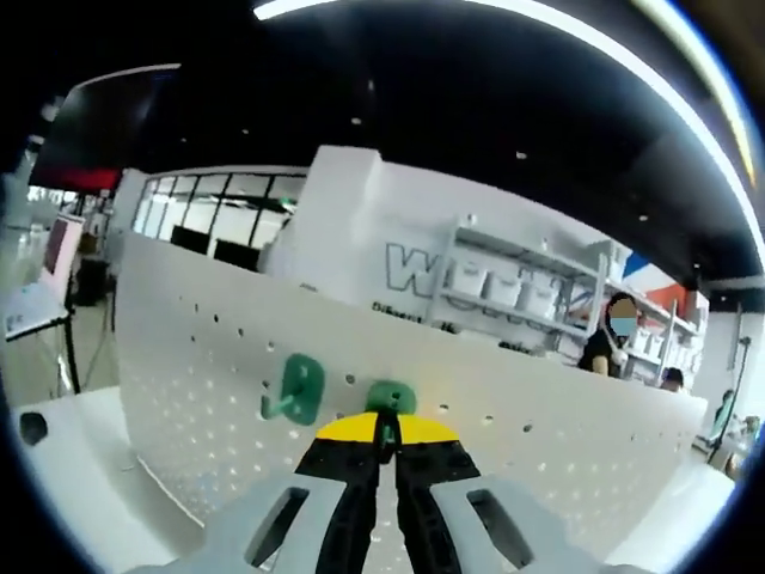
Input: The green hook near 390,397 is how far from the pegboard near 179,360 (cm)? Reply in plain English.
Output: About 17.6 cm.
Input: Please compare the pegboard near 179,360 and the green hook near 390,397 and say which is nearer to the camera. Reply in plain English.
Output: That's the green hook.
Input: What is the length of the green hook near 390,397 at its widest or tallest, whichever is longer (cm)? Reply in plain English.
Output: 2.4 cm end to end.
